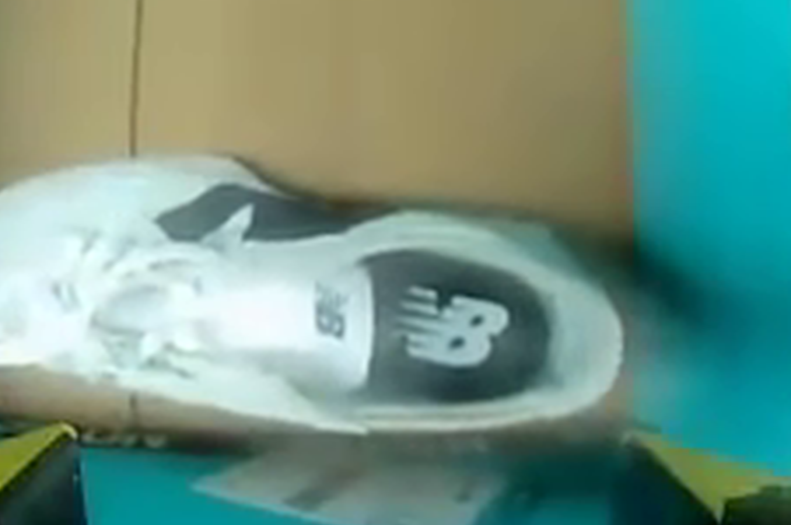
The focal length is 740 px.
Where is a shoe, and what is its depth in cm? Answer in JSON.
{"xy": [166, 274], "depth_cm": 26.2}
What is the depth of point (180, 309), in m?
0.27
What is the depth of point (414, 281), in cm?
27.9
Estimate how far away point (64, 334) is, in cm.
25.8
